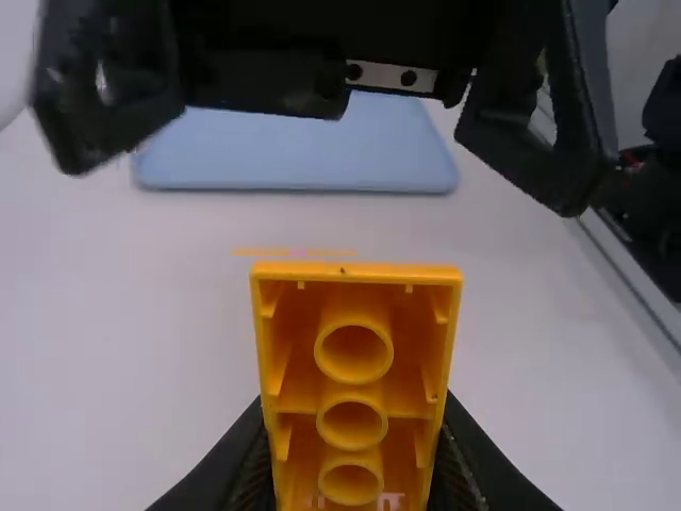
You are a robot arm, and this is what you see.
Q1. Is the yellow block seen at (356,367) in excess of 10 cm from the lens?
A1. nope

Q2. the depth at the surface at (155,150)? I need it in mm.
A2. 495 mm

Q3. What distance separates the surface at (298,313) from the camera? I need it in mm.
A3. 73 mm

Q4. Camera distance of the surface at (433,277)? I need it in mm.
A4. 62 mm

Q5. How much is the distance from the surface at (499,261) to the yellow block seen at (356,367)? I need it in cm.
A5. 38.3 cm

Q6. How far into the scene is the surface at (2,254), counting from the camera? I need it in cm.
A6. 36.5 cm

